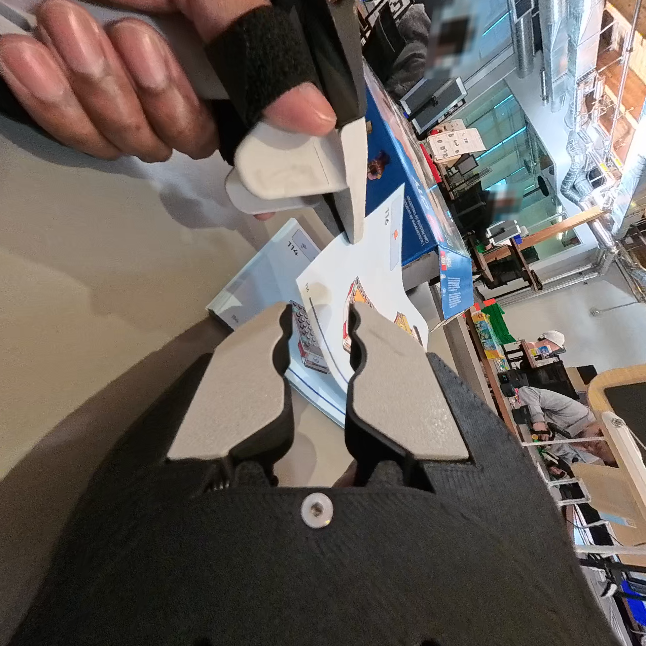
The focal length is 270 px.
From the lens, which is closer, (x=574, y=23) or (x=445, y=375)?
(x=445, y=375)

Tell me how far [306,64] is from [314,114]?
0.048 ft

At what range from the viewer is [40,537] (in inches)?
3.00

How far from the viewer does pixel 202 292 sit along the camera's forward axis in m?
0.142

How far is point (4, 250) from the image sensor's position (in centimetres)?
9.1

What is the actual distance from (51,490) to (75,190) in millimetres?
112

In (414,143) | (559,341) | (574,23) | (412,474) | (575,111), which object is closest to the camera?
(412,474)

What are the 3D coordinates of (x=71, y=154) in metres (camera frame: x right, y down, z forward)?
(-0.109, -0.073, 0.117)

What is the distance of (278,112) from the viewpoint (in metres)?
0.097

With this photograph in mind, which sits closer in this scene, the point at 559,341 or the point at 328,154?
the point at 328,154

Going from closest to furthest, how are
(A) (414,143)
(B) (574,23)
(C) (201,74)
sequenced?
(C) (201,74) → (A) (414,143) → (B) (574,23)

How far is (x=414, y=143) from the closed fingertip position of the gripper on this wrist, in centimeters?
37.6

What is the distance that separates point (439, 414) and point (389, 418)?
14 mm

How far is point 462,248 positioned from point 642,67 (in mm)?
6182

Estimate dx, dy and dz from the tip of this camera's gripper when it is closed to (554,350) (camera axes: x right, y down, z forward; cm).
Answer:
(280.0, 33.6, 313.5)

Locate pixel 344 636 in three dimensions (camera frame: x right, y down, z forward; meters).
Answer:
(0.003, 0.043, 0.037)

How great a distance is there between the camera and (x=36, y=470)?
80 mm

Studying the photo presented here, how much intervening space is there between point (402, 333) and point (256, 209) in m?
0.101

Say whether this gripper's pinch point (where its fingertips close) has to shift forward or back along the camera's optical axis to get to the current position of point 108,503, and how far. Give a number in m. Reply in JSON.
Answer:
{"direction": "back", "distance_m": 0.090}

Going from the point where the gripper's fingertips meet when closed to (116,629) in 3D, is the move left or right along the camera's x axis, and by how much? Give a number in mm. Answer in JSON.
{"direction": "left", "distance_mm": 28}

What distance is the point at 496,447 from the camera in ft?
0.211

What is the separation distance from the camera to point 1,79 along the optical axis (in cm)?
9.4

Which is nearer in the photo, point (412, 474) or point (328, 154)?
point (412, 474)

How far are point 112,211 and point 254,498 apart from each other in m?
0.136

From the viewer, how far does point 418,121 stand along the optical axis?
5.602ft

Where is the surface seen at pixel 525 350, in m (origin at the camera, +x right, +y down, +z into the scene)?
(2.524, 0.341, 3.374)

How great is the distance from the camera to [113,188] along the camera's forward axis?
0.126 metres
